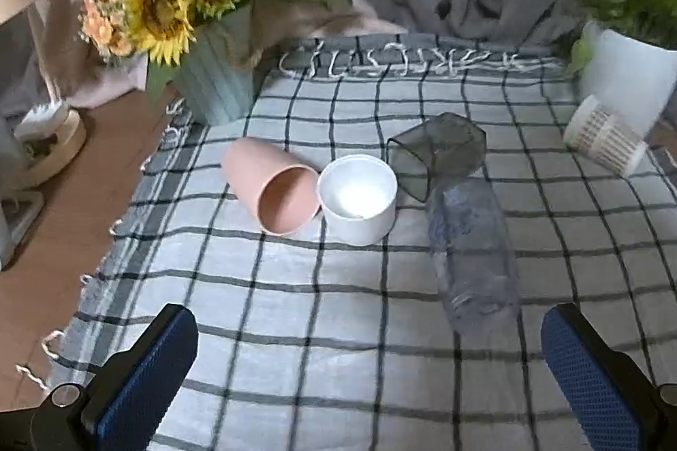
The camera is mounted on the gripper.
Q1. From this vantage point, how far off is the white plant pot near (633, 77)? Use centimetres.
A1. 40.6 cm.

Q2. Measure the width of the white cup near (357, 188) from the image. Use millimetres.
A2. 65 mm.

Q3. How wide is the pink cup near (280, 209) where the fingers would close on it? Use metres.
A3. 0.063 m.

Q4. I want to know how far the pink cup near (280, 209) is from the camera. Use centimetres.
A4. 41.3 cm.

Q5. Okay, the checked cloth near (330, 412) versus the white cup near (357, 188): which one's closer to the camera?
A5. The checked cloth.

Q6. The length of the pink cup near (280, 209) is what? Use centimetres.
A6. 11.0 cm.

